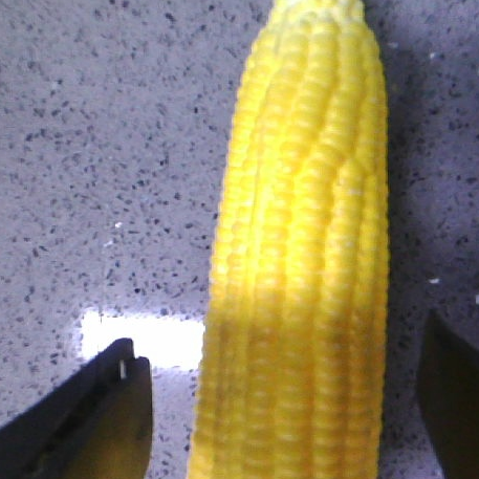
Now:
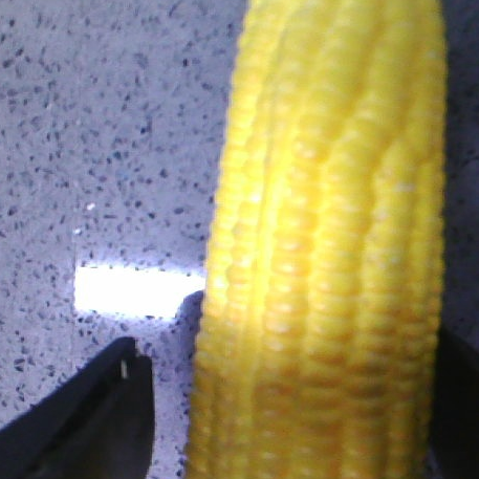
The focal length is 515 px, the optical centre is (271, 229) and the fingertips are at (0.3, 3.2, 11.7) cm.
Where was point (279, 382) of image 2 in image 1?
[266, 336]
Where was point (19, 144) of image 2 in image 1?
[62, 175]
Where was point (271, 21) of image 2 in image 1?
[261, 78]
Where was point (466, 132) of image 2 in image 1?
[412, 159]
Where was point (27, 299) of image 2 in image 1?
[63, 302]
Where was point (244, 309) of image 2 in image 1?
[240, 285]
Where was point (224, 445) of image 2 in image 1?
[226, 391]
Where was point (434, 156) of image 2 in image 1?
[378, 171]
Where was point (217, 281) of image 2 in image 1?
[220, 267]
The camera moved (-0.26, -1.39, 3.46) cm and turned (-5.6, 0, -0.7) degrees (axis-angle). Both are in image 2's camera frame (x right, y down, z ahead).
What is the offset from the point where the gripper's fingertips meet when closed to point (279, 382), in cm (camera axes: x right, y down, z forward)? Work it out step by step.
In image 1: (266, 336)
Lens distortion: small
Corrected for the turn = (266, 336) rotated by (5.6, 0, 0.7) degrees = (265, 284)
Disparity in y = 284 − 382 = -98 px
Pixels from centre = 284 − 229 = 55 px
Depth = (focal length × move down − pixels from centre × move ahead) / disparity = (515 × (-1.39) − 55 × 3.46) / (-98) = (-715.85 − 190.3) / (-98) = -906.15 / (-98) = 9.2 cm
Right of the camera = (x − centre x) × depth / focal length = (279 − 271) × 9.2 / 515 = 0.1 cm
Down from the camera = (y − centre y) × depth / focal length = (382 − 229) × 9.2 / 515 = 2.7 cm
From the fingertips = (right, down, depth) − fingertips = (0.1, 2.7, 9.2) − (0.3, 3.2, 11.7) = (-0.2, -0.5, -2.5) cm
Between the fingers? maybe
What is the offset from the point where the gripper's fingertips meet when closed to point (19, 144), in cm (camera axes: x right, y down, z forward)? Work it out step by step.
In image 1: (62, 175)
Lens distortion: small
Corrected for the turn = (62, 175) rotated by (5.6, 0, 0.7) degrees = (60, 121)
Disparity in x = 60 − 19 = 41 px
Pixels from centre = 60 − 271 = -211 px
Depth = (focal length × move right − pixels from centre × move ahead) / disparity = (515 × (-0.26) − (-211) × 3.46) / 41 = (-133.9 − (-730.06)) / 41 = 596.16 / 41 = 14.5 cm
Right of the camera = (x − centre x) × depth / focal length = (19 − 271) × 14.5 / 515 = -7.1 cm
Down from the camera = (y − centre y) × depth / focal length = (144 − 229) × 14.5 / 515 = -2.4 cm
From the fingertips = (right, down, depth) − fingertips = (-7.1, -2.4, 14.5) − (0.3, 3.2, 11.7) = (-7.4, -5.6, 2.8) cm
Between the fingers? no
